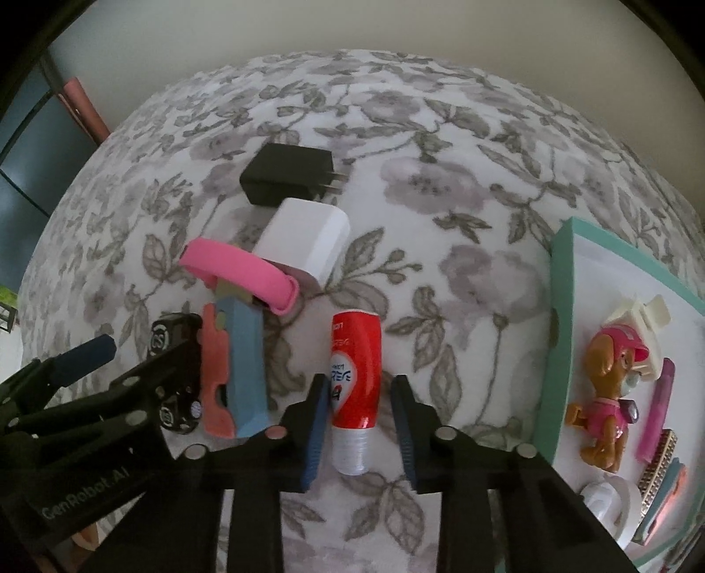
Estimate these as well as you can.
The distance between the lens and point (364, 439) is 11 cm.
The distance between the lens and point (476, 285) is 14 cm.
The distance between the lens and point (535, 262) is 14 cm.
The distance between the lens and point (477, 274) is 14 cm.
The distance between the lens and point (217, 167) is 20 cm.
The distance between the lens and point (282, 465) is 7 cm.
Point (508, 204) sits 16 cm from the camera.
